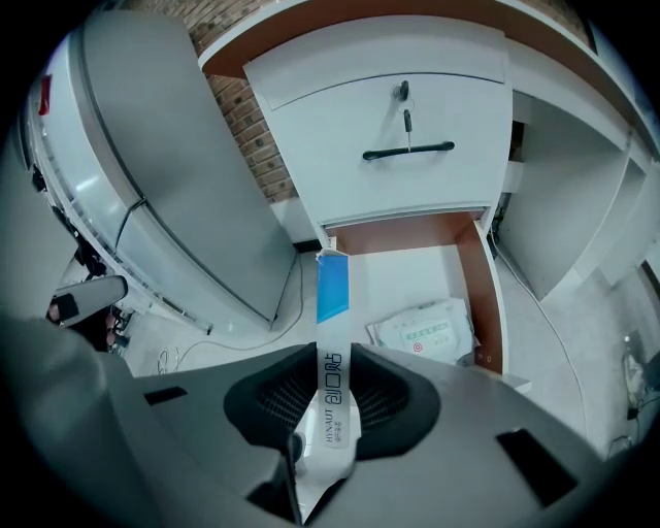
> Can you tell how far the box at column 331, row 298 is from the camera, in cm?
Roughly 10.1cm from the viewpoint.
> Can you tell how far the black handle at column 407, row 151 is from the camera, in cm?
Roughly 15.5cm from the viewpoint.
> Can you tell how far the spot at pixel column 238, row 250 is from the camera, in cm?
Roughly 56.4cm from the viewpoint.
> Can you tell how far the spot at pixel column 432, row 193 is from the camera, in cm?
Roughly 21.0cm from the viewpoint.
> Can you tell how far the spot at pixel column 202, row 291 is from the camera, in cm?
Roughly 40.3cm from the viewpoint.
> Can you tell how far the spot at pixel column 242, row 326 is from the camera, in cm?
Roughly 64.9cm from the viewpoint.
